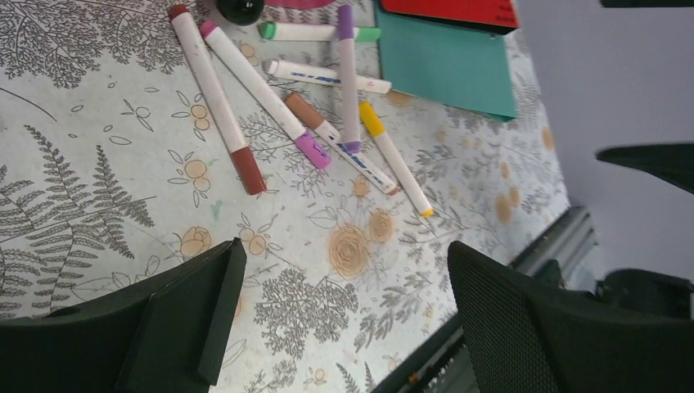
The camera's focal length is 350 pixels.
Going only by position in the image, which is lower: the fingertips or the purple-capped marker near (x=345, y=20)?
the fingertips
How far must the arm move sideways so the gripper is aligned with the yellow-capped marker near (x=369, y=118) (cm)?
2.0 centimeters right
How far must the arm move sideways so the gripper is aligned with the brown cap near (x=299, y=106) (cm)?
3.4 centimeters left
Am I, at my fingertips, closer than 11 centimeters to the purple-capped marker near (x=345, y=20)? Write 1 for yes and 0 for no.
0
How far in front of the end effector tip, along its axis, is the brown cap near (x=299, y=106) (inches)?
around 5.3 inches
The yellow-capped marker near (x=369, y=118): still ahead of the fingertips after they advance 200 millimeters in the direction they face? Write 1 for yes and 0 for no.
0
